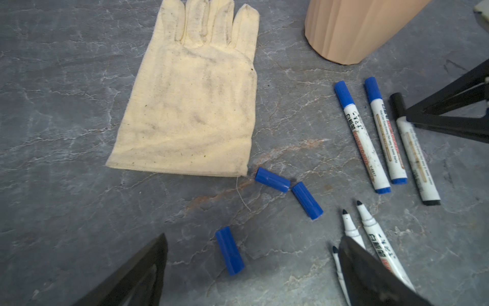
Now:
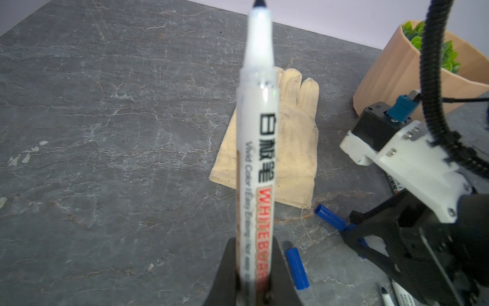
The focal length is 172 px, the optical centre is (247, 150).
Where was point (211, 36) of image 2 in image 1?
out of view
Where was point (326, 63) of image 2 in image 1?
out of view
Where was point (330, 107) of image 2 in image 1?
[276, 41]
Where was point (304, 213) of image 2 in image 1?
[242, 182]
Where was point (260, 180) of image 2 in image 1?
moved
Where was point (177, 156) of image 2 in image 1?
[63, 145]
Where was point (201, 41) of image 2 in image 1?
out of view
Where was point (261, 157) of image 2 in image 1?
moved
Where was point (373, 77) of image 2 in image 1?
out of view
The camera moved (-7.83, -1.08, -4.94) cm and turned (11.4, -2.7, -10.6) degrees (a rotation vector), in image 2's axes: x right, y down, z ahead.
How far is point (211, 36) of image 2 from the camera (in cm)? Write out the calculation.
Same point in image 1: out of view, so can't triangulate
Depth ≈ 36.4 cm
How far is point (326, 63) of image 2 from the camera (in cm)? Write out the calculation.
Same point in image 1: out of view, so can't triangulate
Depth ≈ 39.1 cm
